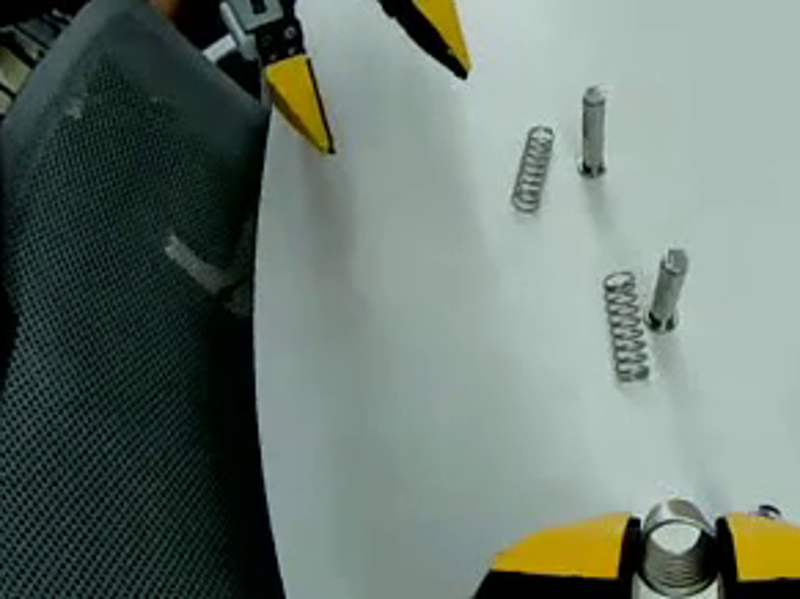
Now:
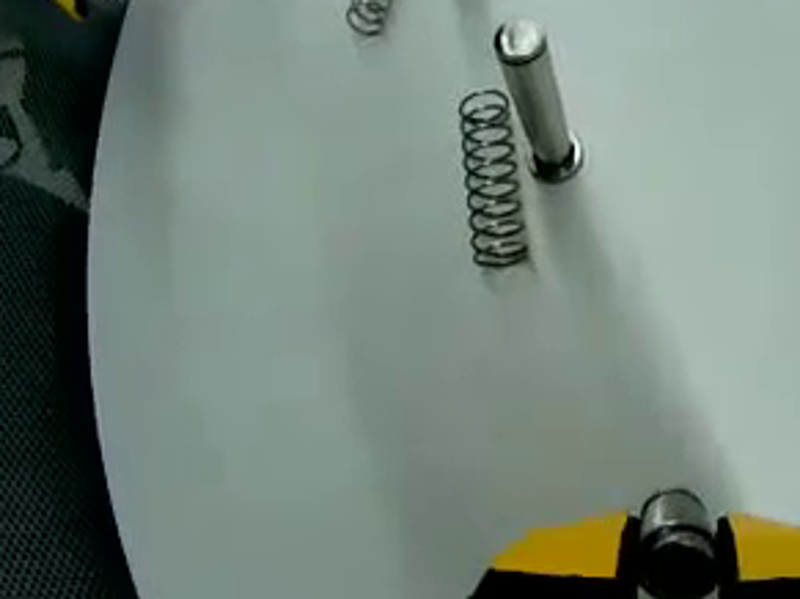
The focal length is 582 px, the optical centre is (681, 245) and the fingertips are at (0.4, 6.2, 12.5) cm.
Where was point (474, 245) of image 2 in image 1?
[614, 369]
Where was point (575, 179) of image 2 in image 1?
[673, 332]
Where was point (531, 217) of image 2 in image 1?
[650, 353]
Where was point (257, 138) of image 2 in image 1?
[436, 272]
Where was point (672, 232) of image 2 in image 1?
[732, 369]
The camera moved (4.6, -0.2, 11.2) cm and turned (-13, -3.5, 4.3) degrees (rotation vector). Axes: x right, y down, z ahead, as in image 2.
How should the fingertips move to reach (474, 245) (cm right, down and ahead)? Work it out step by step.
In image 1: (614, 369)
Lens distortion: small
Without the rotation = (614, 369) rotated by (13, 3.5, -4.3) degrees = (655, 238)
Parallax in x = 655 − 474 = 181 px
Pixels from centre = 655 − 681 = -26 px
Depth = (focal length × move right − pixels from centre × move ahead) ÷ parallax = (582 × 4.6 − (-26) × 11.2) ÷ 181 = (2677.2 − (-291.2)) ÷ 181 = 2968.4 ÷ 181 = 16.4 cm
Right of the camera ≈ -6.1 cm
Down from the camera ≈ 0.0 cm
From the fingertips = (right, down, depth) − fingertips = (-6.1, 0.0, 16.4) − (0.4, 6.2, 12.5) = (-6.5, -6.2, 3.9) cm
Between the fingers? no
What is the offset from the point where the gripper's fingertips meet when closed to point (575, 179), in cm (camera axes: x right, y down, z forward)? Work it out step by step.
In image 1: (673, 332)
Lens distortion: small
Without the rotation = (673, 332) rotated by (13, 3.5, -4.3) degrees = (710, 198)
Parallax in x = 710 − 575 = 135 px
Pixels from centre = 710 − 681 = 29 px
Depth = (focal length × move right − pixels from centre × move ahead) ÷ parallax = (582 × 4.6 − 29 × 11.2) ÷ 135 = (2677.2 − 324.8) ÷ 135 = 2352.4 ÷ 135 = 17.4 cm
Right of the camera = (x − centre x) × depth ÷ focal length = (575 − 681) × 17.4 ÷ 582 = -3.2 cm
Down from the camera = (y − centre y) × depth ÷ focal length = (179 − 245) × 17.4 ÷ 582 = -2.0 cm
From the fingertips = (right, down, depth) − fingertips = (-3.2, -2.0, 17.4) − (0.4, 6.2, 12.5) = (-3.6, -8.2, 4.9) cm
Between the fingers? no
